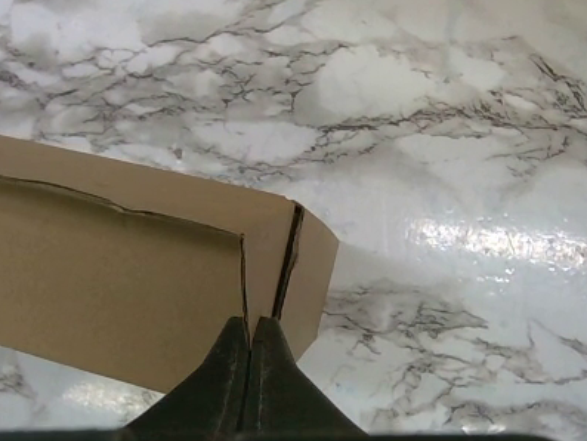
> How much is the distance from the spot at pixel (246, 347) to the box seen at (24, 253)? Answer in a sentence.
The spot at pixel (246, 347) and the box seen at (24, 253) are 8.8 cm apart.
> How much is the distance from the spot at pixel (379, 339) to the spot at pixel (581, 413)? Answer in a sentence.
The spot at pixel (379, 339) and the spot at pixel (581, 413) are 11.7 cm apart.
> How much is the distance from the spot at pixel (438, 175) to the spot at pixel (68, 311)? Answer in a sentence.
The spot at pixel (438, 175) and the spot at pixel (68, 311) are 23.2 cm apart.
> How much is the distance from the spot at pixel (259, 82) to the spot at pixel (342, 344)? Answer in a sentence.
The spot at pixel (259, 82) and the spot at pixel (342, 344) are 16.5 cm apart.
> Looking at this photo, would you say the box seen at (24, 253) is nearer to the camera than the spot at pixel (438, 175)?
yep
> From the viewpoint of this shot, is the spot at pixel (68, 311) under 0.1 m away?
nope
